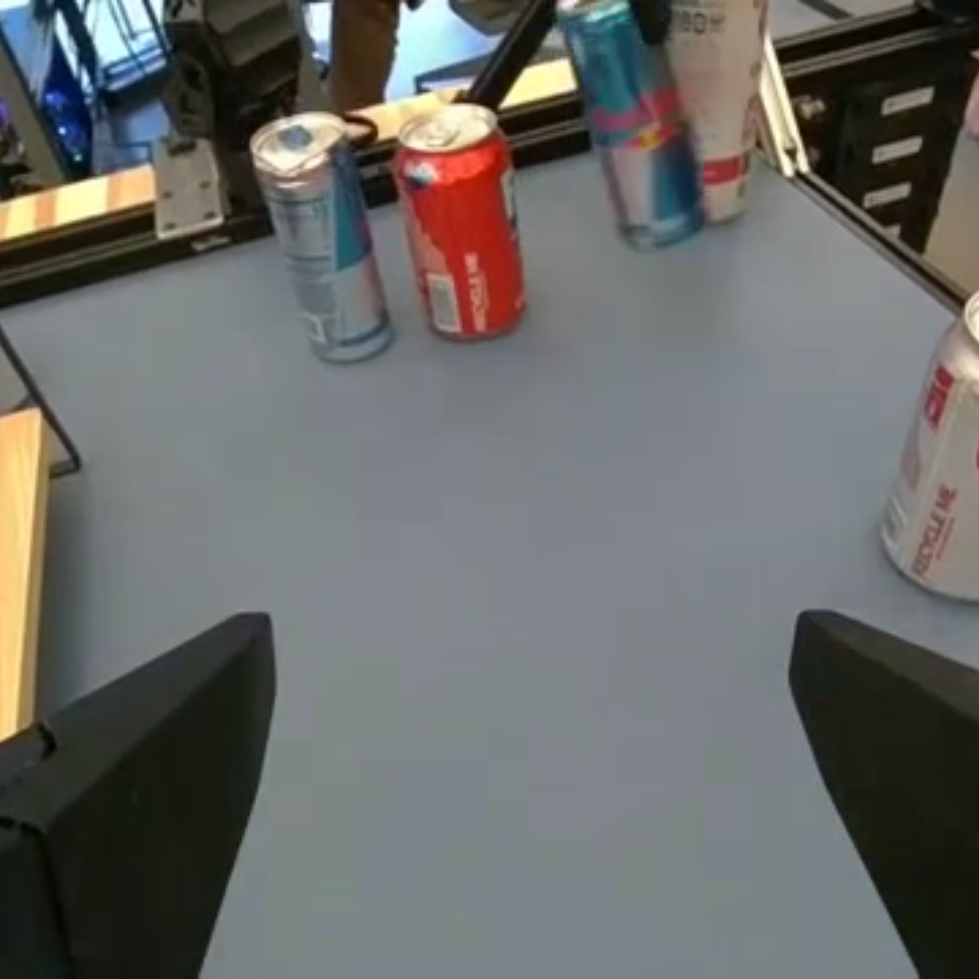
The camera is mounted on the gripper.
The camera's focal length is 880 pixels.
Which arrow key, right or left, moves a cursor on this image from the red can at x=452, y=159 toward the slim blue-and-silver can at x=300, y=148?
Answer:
left
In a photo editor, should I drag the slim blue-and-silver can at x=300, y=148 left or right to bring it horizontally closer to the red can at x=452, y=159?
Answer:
right
